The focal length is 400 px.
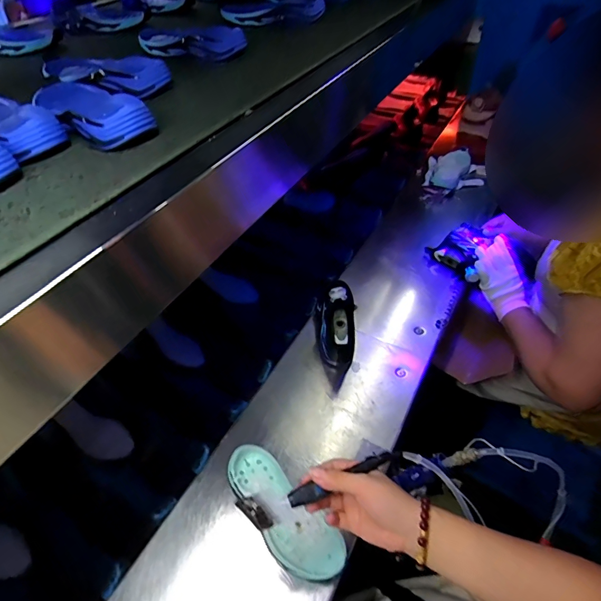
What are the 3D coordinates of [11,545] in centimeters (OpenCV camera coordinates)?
(-40.9, 34.7, 57.3)

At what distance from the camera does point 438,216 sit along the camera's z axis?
1103 millimetres

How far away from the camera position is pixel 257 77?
59.3 centimetres

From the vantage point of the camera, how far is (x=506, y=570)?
358 mm

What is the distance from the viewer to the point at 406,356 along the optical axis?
76.0cm

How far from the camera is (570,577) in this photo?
0.341 metres

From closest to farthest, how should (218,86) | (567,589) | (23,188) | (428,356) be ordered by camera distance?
(567,589) → (23,188) → (218,86) → (428,356)

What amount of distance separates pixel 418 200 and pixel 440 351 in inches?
19.10

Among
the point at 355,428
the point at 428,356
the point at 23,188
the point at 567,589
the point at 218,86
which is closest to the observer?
the point at 567,589

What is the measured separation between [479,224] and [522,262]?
22.7 cm

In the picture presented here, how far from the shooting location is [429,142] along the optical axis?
4.826ft

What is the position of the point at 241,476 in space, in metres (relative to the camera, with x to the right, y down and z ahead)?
(-0.083, 0.249, 0.573)

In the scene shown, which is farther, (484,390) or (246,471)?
(484,390)

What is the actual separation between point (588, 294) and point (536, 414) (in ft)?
1.077

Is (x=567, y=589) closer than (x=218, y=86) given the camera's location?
Yes

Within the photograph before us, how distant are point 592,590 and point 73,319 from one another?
68.6cm

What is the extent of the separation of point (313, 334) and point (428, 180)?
639 millimetres

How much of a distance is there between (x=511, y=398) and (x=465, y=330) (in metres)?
0.283

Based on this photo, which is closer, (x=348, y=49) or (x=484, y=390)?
(x=348, y=49)

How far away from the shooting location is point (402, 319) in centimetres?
81.0

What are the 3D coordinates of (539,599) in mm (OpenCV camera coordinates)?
(203, 254, 344)

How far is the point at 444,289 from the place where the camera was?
34.67 inches

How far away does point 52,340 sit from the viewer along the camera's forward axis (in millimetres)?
619
